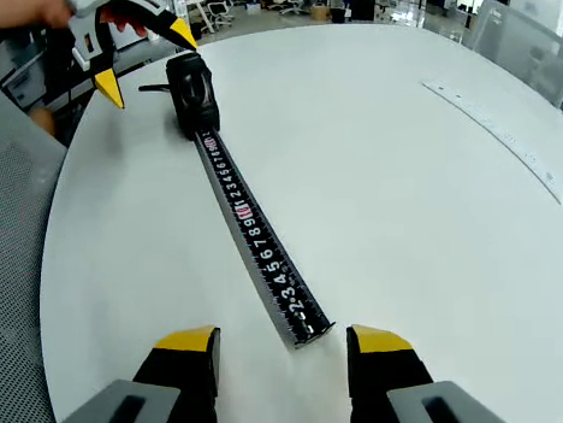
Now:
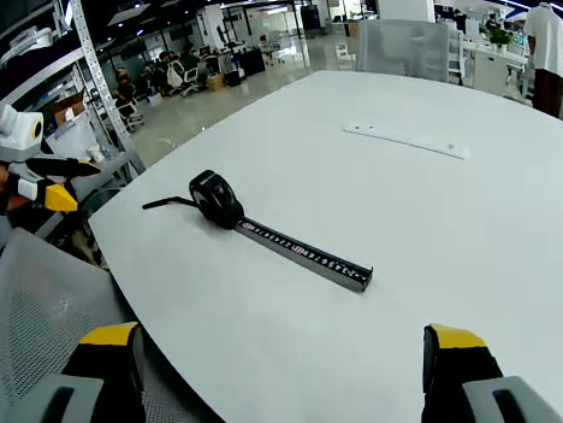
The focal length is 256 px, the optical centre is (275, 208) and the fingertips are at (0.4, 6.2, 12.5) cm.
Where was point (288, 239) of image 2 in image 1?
[242, 186]
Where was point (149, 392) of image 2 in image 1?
[17, 288]
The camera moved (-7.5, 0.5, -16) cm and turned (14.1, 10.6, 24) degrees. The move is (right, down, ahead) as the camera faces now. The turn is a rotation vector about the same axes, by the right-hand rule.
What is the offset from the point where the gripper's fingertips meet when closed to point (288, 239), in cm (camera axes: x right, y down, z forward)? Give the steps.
Match in image 1: (242, 186)
Lens distortion: small
Corrected for the turn = (242, 186) rotated by (-14.1, -10.6, -24) degrees = (199, 275)
Shift in x = 199 - 288 = -89 px
Pixels from centre = 199 - 275 = -76 px
Depth = (focal length * move right - pixels from centre * move ahead) / shift = (256 * (-7.5) - (-76) * (-16)) / (-89) = (-1920 - 1216) / (-89) = -3136 / (-89) = 35.2 cm
Right of the camera = (x - centre x) * depth / focal length = (288 - 275) * 35.2 / 256 = 1.8 cm
Down from the camera = (y - centre y) * depth / focal length = (239 - 208) * 35.2 / 256 = 4.3 cm
From the fingertips = (right, down, depth) - fingertips = (1.8, 4.3, 35.2) - (0.4, 6.2, 12.5) = (1.4, -1.9, 22.7) cm
Between the fingers? no
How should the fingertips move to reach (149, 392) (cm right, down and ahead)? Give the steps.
Match in image 1: (17, 288)
Lens distortion: too large to triangulate
Depth ≈ 21.7 cm
Right of the camera ≈ -14.8 cm
Down from the camera ≈ 21.6 cm
From the fingertips = (right, down, depth) - fingertips = (-14.8, 21.6, 21.7) - (0.4, 6.2, 12.5) = (-15.2, 15.4, 9.2) cm
Between the fingers? no
